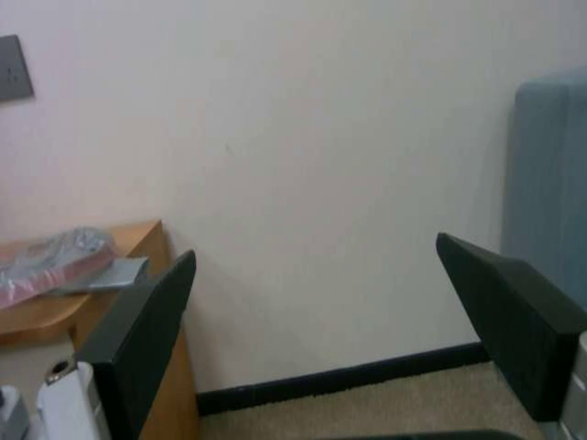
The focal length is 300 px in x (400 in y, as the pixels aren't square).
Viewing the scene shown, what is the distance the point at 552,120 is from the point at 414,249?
34.0 centimetres

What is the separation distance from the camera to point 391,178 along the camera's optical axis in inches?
28.39

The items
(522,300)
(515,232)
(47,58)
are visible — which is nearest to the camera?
(522,300)

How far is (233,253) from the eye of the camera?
2.436 feet

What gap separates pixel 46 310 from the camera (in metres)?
0.41

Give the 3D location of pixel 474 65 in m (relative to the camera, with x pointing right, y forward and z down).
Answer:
(0.410, 0.670, -0.266)

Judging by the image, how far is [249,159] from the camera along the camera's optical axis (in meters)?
0.69

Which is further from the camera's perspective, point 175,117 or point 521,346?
point 175,117

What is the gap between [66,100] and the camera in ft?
2.10

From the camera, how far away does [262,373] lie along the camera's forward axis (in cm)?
83.2

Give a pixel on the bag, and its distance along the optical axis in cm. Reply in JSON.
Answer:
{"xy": [48, 258], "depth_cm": 43.6}

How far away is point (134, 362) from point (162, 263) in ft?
2.17

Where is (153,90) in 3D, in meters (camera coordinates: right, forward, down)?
(-0.307, 0.646, -0.215)

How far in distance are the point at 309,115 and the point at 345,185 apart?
5.92 inches

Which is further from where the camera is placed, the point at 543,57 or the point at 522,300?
the point at 543,57

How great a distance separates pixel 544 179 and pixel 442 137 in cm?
20.8

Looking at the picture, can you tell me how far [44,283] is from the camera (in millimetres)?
385

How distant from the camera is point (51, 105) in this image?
64.0 cm
